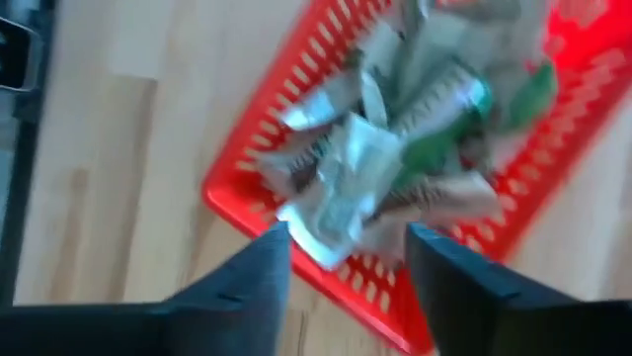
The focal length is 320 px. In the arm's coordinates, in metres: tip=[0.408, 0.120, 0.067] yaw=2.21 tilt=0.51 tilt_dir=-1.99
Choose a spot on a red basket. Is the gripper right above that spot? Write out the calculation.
Red basket: at (589, 44)
Spot straight below the gripper: (363, 229)
Gap right in the picture ≈ 0.090 m
Gap up in the picture ≈ 0.074 m
Picture right, in the arm's axes = (cos(yaw), sin(yaw)) = (cos(2.21), sin(2.21)) = (-0.597, 0.803)
Picture up, in the arm's axes = (-sin(yaw), cos(yaw)) = (-0.803, -0.597)
Move = gap right · picture right + gap up · picture up = 0.090 · (-0.597, 0.803) + 0.074 · (-0.803, -0.597) = (-0.113, 0.028) m
Target = tip + move = (0.408, 0.120) + (-0.113, 0.028) = (0.295, 0.148) m
Length of the move = √((-0.113)² + 0.028²) = 0.116 m
Lined up (within 0.02 m)? 0.116 ≥ 0.02, so no
